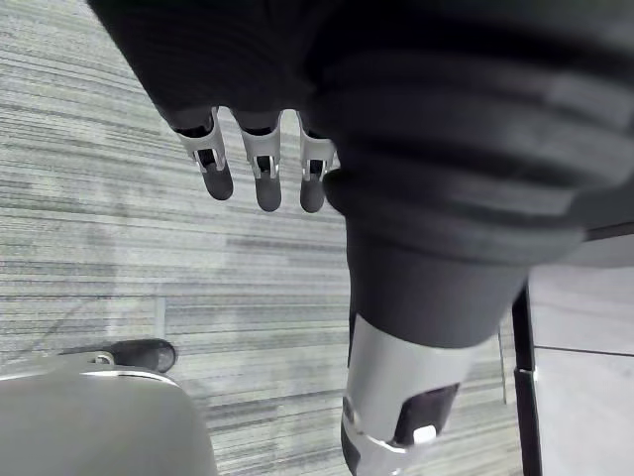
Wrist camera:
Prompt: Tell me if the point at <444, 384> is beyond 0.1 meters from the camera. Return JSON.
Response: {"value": false}

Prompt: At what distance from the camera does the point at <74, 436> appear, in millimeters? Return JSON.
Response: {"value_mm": 145}

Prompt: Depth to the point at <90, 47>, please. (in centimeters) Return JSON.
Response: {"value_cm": 57.6}

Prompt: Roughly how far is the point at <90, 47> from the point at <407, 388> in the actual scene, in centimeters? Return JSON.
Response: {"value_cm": 80.9}

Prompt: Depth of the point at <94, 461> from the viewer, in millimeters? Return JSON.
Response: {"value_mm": 140}

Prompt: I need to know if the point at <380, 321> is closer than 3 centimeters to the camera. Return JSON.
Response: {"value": false}

